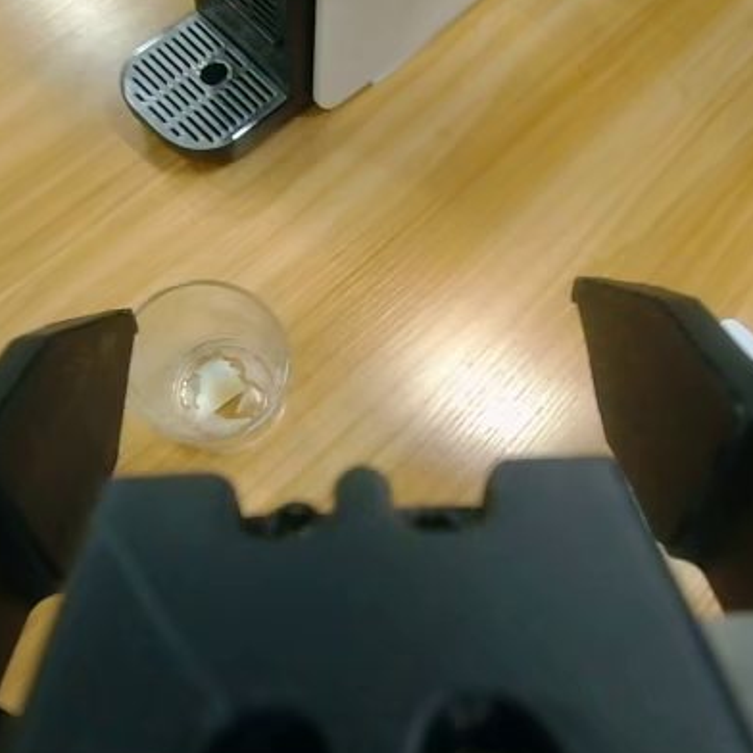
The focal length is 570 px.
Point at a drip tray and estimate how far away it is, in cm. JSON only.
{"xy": [193, 87], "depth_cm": 33.8}
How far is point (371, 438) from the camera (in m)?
0.322
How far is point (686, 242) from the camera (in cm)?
37.5
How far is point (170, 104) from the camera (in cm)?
33.4
